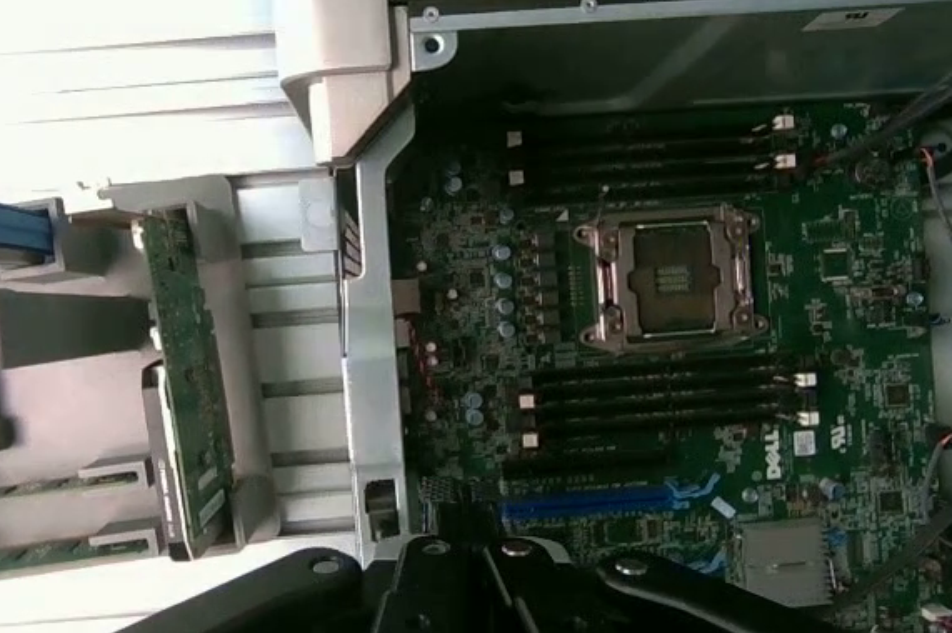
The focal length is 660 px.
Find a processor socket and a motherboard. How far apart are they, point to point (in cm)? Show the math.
Processor socket: at (672, 272), depth ≈ 35.2 cm
Motherboard: at (664, 315), depth ≈ 35.2 cm
Gap in the image plane ≈ 2.4 cm
Depth gap = 35.2 - 35.2 = 0.0 cm
Distance = √(gap in the image plane² + depth gap²) = √(2.4² + 0.0²) = 2.4 cm
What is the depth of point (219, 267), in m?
0.364
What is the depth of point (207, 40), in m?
0.373
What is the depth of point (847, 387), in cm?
35.5
